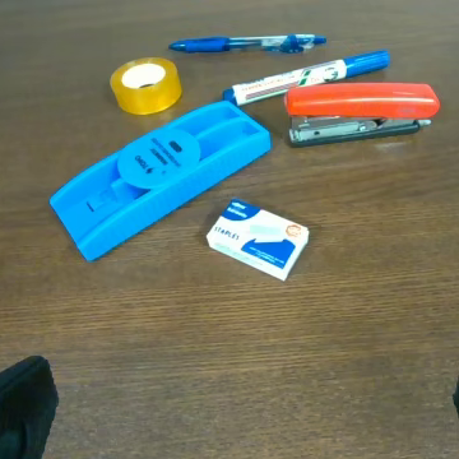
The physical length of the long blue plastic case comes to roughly 13.9 centimeters.
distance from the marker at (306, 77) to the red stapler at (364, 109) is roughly 7.4 centimeters
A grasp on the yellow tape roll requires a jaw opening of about 5.4 centimeters.
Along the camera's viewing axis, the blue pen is 37.5 centimeters out.
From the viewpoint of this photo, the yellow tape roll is 32.3 centimeters away.
